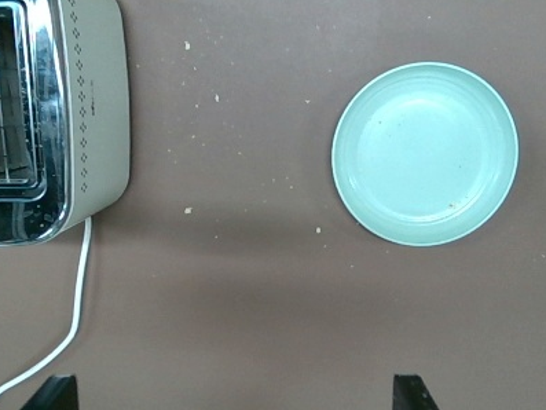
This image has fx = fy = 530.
gripper advance to level with the toaster at (87, 98) (mm):
308
the toaster at (87, 98) left/right from fingers (mm):
left 150
